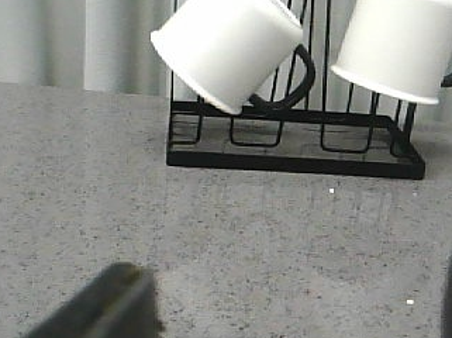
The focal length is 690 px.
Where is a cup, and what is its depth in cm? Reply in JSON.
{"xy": [233, 31], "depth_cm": 52.0}
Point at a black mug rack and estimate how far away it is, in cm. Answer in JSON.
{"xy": [314, 137], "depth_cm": 68.1}
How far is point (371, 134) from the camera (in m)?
0.676
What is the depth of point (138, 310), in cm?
9.7
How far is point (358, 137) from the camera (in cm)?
69.2
